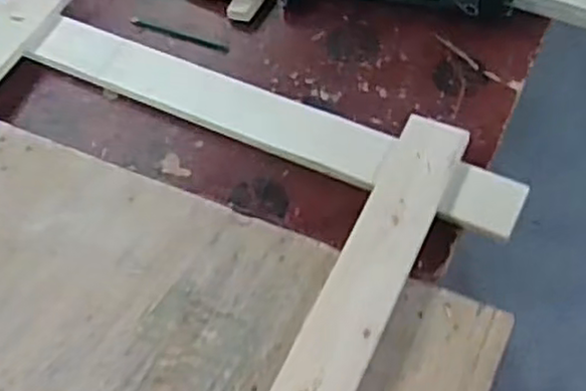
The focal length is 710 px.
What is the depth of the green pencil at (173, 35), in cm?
93.8
